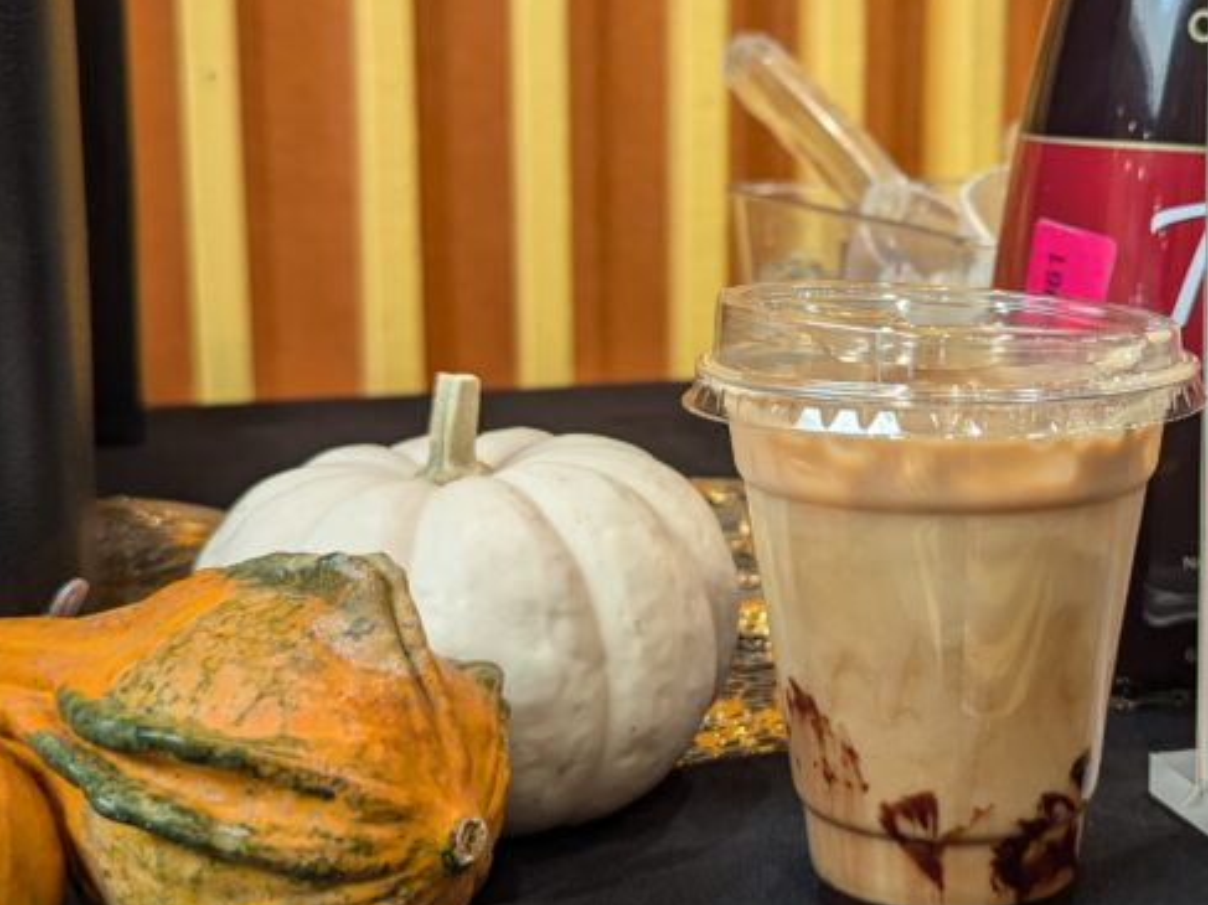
> Please tell me how long the clear dome lid is.
0.095 m.
> How far does the camera sit from the white pumpkin near (532,588)?
0.550 m.
> Quick check: width of the white pumpkin near (532,588)?
0.098 m.
